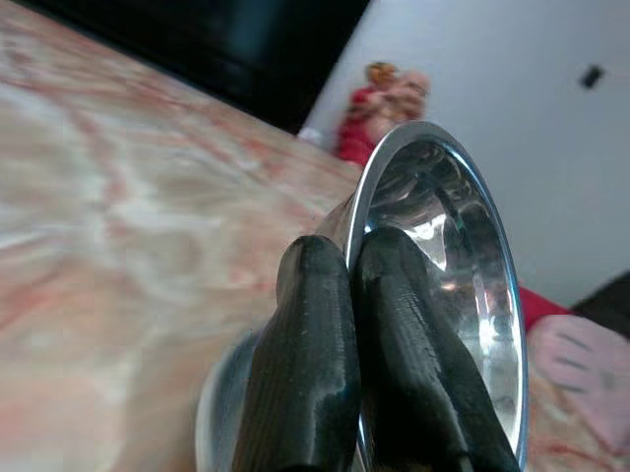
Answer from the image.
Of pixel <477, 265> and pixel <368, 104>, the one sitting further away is pixel <368, 104>.
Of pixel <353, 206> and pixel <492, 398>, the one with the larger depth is pixel <492, 398>.
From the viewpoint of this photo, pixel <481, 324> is 19.9 cm away.
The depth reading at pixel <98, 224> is 29.7 cm.
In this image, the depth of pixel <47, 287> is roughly 22.7 cm.
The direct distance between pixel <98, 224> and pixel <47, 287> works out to 8.0 cm.
